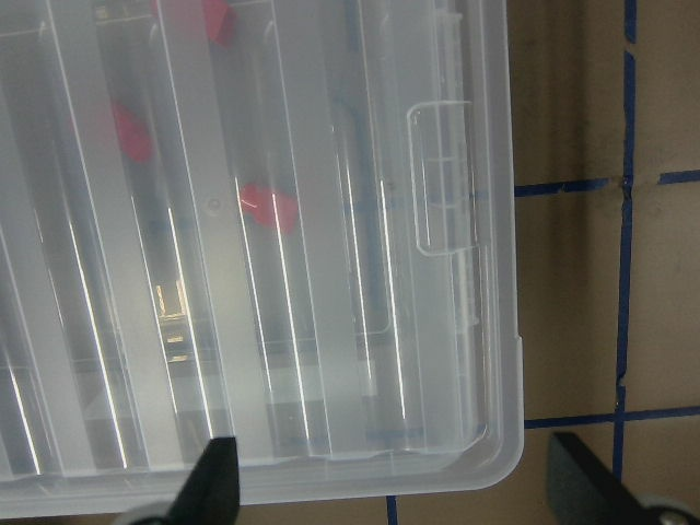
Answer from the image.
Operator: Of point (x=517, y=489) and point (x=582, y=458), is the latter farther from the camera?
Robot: no
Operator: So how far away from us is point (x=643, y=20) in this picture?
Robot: I'd say 42.8cm.
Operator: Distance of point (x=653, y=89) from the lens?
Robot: Roughly 44.0cm.
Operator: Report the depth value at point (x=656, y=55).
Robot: Maybe 43.4cm.
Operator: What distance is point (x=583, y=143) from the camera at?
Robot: Looks like 45.1cm.
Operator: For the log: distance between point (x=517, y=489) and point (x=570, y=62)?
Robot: Just about 42.2cm.
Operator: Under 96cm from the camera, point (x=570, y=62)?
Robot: yes
